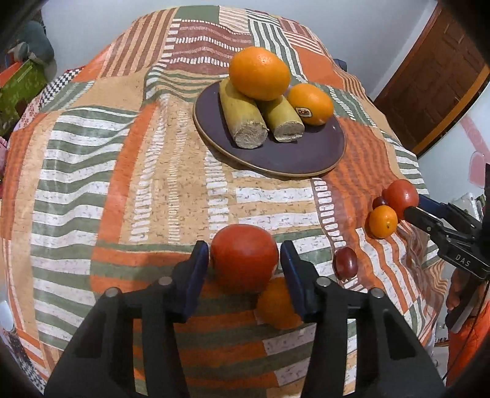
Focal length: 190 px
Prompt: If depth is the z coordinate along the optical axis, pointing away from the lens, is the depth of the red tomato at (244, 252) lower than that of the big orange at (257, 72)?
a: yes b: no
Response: a

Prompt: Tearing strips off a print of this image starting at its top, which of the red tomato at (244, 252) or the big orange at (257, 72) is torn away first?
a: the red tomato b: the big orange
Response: b

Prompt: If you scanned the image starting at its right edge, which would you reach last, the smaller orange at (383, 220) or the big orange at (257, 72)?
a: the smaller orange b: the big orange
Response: b

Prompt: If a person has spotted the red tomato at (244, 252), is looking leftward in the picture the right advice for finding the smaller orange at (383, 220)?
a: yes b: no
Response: b

